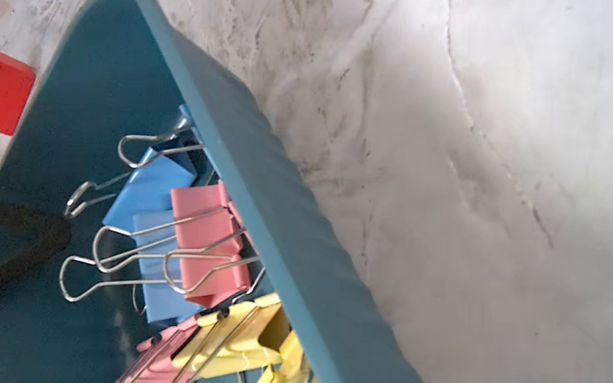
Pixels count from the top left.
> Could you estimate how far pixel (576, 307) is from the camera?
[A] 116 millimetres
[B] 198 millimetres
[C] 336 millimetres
A
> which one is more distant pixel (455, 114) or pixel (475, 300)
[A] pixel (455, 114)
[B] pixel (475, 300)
A
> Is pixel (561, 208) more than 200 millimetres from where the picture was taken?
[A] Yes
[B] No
B
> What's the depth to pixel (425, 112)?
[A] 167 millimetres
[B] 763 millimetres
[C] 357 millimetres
A
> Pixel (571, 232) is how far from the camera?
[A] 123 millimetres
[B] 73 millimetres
A
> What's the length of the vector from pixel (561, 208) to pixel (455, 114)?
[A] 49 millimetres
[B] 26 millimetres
A
